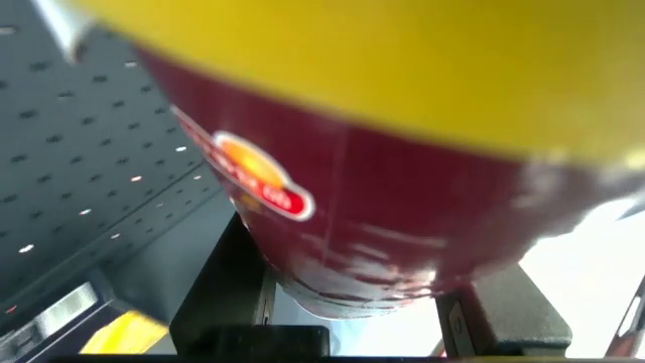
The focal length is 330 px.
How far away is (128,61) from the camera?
24.6 centimetres

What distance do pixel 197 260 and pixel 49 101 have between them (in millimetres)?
197

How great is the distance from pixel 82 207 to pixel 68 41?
0.14 m

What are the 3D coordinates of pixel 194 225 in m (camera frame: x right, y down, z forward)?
(-0.146, 0.043, 0.381)

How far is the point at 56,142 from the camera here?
242mm

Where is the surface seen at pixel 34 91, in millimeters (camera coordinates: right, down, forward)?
(-185, -62, 215)

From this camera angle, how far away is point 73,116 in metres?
0.24

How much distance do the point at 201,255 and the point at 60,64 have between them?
21.4cm

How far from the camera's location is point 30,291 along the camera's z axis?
0.980ft

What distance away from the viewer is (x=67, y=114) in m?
0.24

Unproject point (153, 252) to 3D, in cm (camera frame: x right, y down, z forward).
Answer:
(-18.3, 7.1, 36.3)

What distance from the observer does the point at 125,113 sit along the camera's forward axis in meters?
0.27

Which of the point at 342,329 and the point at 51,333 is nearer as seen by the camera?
the point at 51,333

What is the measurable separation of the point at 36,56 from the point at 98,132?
0.07m

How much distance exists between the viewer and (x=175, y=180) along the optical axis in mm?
350

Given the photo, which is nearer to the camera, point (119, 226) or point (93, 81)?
point (93, 81)

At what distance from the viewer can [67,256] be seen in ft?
1.00

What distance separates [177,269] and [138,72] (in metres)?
0.20

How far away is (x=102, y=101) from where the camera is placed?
0.816 ft

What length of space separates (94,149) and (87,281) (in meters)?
0.10
